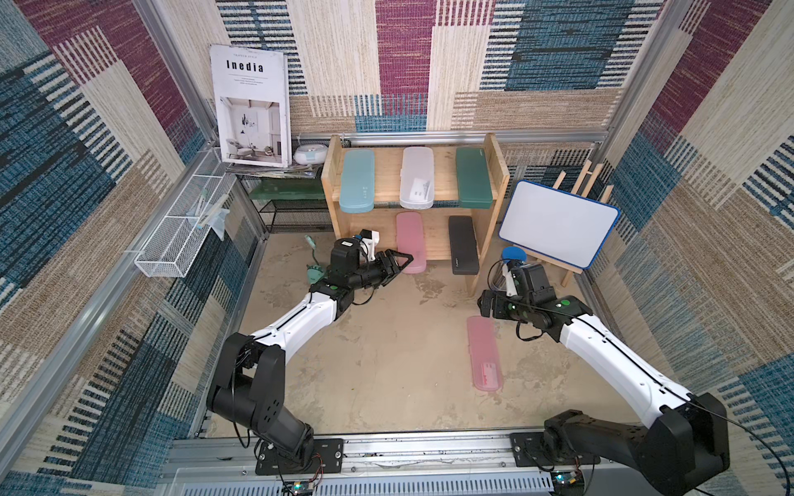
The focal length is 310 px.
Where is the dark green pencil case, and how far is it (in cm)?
(474, 191), 69.4 cm
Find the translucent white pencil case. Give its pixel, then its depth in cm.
(416, 181), 70.4 cm
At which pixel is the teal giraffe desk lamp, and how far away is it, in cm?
(310, 242), 86.9 cm
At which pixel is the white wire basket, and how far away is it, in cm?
(171, 248), 72.0 cm
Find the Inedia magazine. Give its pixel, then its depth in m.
(252, 96), 0.781 m
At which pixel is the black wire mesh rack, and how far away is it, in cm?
(279, 215), 121.3 cm
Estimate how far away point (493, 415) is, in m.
0.815
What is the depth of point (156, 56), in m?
0.747
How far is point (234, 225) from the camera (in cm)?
108.6
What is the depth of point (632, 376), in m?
0.457
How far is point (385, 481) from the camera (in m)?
0.719
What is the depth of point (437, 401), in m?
0.831
